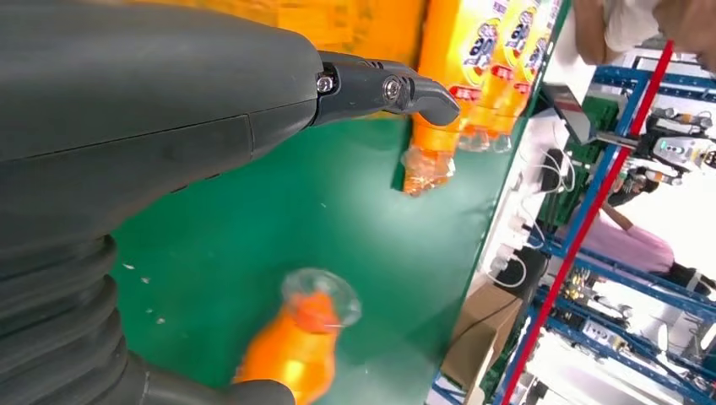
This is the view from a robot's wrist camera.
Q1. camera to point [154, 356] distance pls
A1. 28.3 centimeters

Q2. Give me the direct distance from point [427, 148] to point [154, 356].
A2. 32.5 centimeters

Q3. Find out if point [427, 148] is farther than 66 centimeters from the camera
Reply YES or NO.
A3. NO

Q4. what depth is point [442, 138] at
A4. 40.6 centimeters

